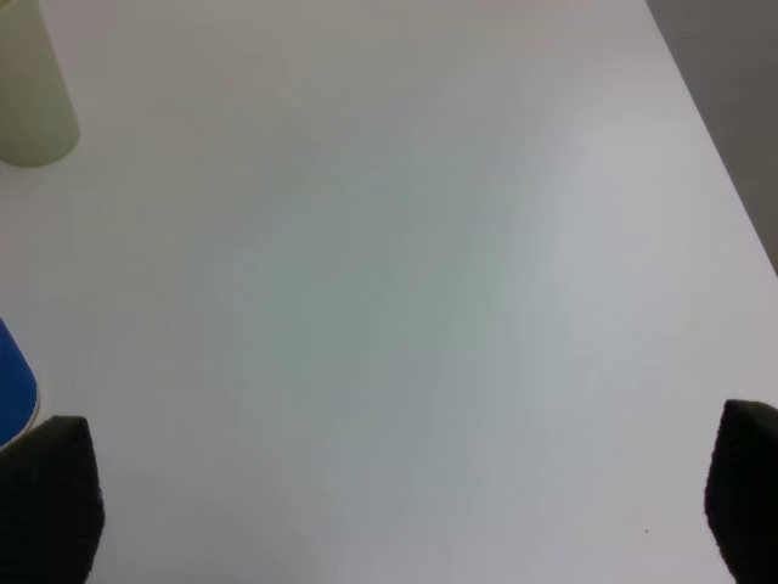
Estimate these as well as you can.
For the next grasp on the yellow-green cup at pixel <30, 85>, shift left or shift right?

left

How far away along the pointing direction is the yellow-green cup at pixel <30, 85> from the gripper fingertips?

31.4 cm

